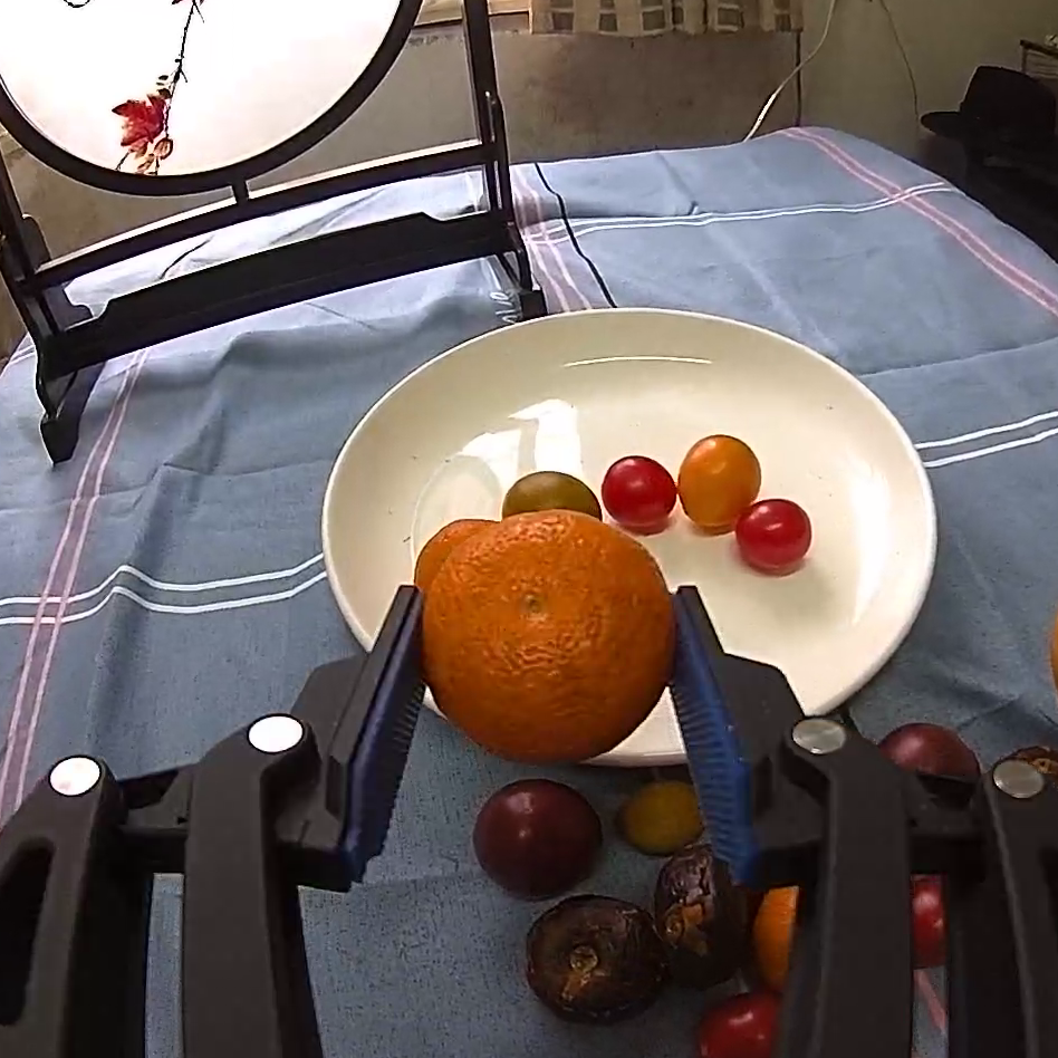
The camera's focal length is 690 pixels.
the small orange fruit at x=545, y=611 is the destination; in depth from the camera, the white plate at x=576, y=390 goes closer
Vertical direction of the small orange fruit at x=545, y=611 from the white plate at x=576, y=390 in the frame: down
